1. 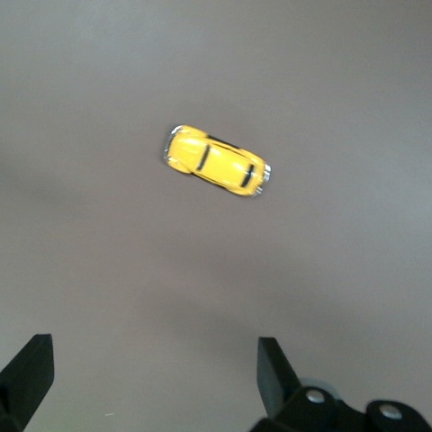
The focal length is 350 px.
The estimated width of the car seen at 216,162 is 4.2 cm.
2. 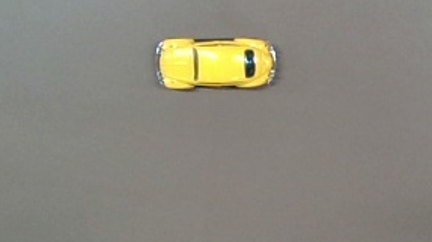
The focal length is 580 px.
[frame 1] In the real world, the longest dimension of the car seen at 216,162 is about 11.0 cm.
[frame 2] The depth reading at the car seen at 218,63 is 53.0 cm.
